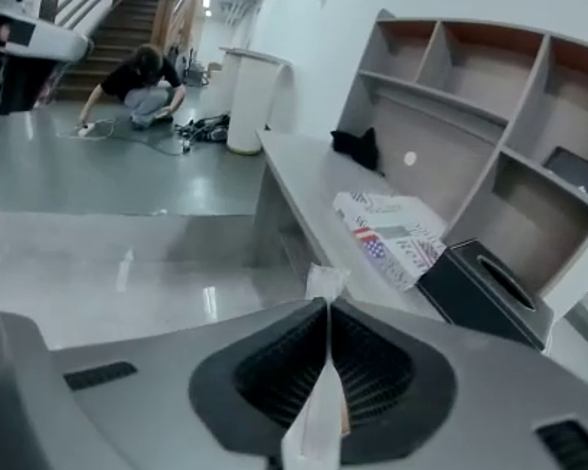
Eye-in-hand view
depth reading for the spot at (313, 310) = 10.2 centimeters
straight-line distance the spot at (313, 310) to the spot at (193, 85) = 513.4 centimeters
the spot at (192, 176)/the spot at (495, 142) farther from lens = The spot at (192, 176)
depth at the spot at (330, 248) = 38.7 centimeters
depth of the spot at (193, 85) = 369.5 centimeters
